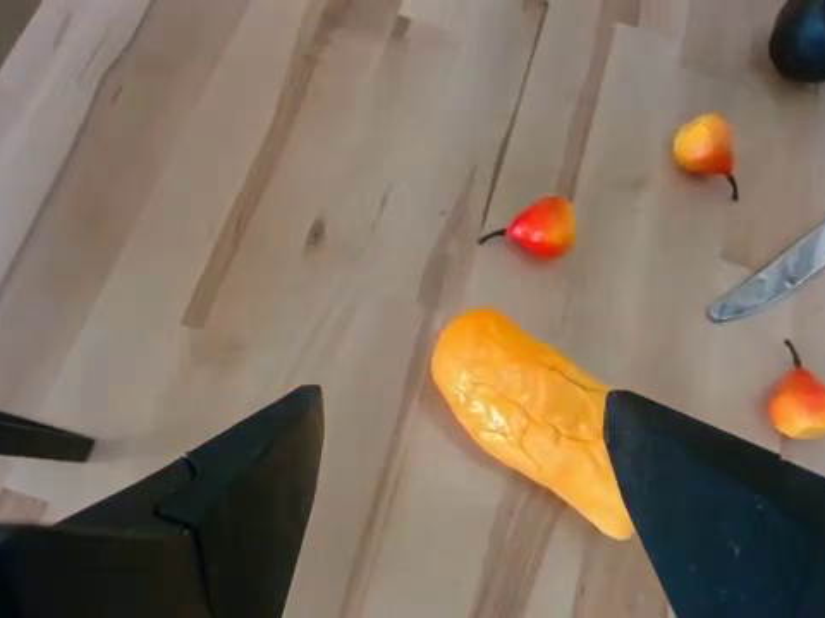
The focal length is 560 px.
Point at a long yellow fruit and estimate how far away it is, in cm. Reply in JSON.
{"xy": [523, 397], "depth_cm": 22.6}
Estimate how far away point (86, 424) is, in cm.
25.9
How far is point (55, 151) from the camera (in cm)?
29.8
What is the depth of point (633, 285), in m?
0.297
